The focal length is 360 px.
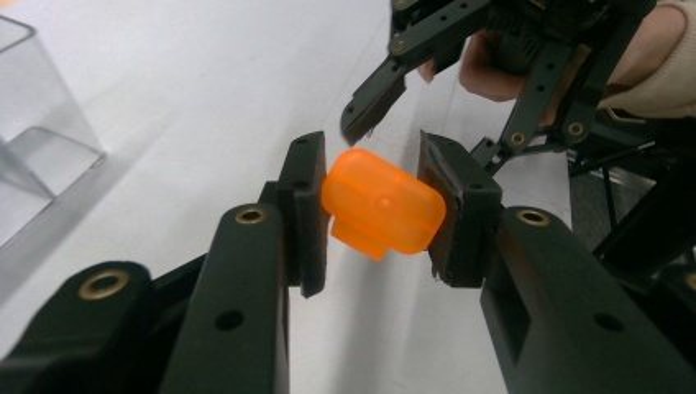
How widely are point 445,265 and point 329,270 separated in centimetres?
13.4

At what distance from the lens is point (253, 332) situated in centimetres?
4.8

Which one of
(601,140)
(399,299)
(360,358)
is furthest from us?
(601,140)

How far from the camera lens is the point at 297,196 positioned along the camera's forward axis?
0.075 meters

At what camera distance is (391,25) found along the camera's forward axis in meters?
0.170

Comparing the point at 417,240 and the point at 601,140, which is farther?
the point at 601,140

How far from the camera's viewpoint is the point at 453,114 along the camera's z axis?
31.4 cm

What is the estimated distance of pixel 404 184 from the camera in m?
0.085

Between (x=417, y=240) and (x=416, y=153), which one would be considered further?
(x=416, y=153)

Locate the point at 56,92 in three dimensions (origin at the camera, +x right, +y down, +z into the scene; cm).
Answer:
(-15.3, -5.5, 18.5)

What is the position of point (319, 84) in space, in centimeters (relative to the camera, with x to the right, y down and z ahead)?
(-2.5, -9.8, 31.1)

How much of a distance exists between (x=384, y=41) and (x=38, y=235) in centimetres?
32.5

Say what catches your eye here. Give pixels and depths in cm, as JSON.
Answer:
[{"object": "orange marker", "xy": [383, 214], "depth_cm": 8.5}]

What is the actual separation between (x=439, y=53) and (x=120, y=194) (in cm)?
20.2

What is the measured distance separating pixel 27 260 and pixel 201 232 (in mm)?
87

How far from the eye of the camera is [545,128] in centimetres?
15.1

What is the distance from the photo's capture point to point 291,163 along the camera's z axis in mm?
86

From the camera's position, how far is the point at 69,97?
194 mm
